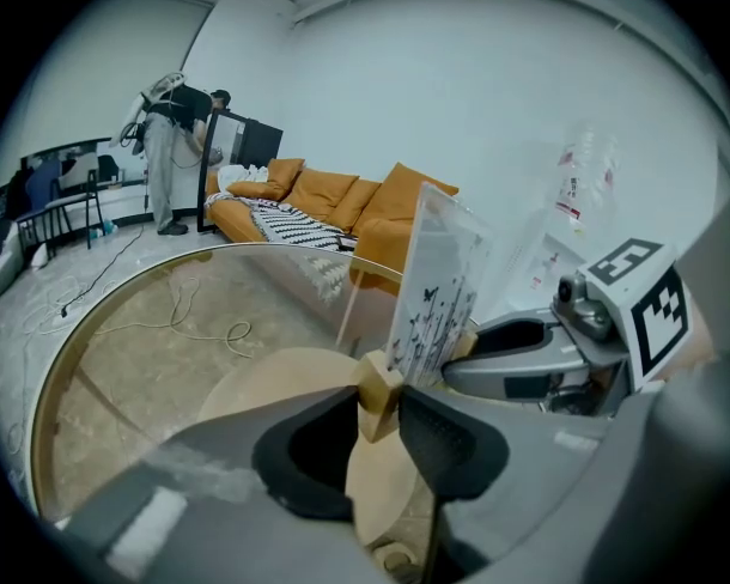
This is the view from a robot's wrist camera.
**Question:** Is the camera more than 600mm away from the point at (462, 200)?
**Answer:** Yes.

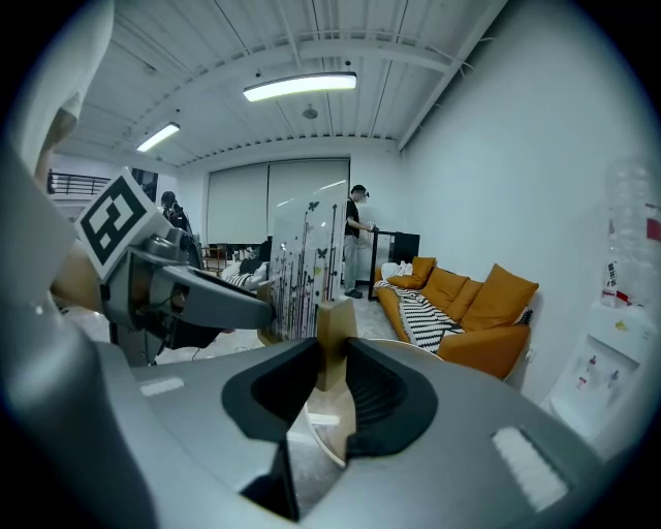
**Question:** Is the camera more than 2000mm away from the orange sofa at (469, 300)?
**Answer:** No.

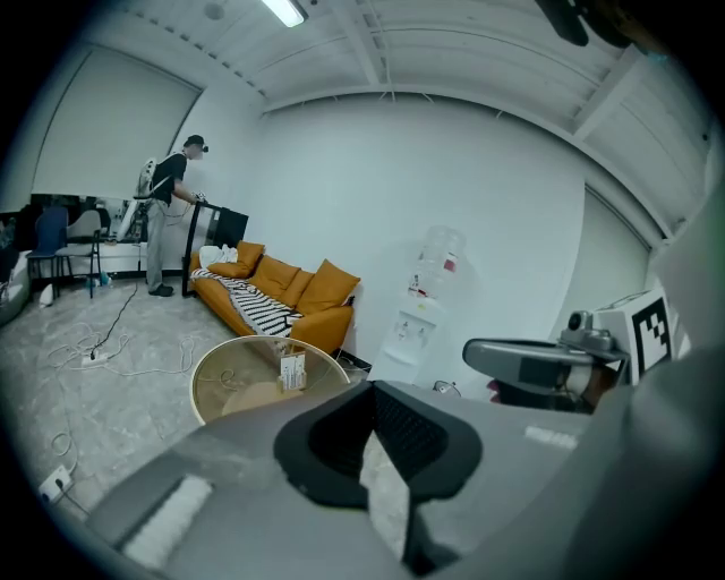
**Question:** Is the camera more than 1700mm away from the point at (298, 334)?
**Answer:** No.

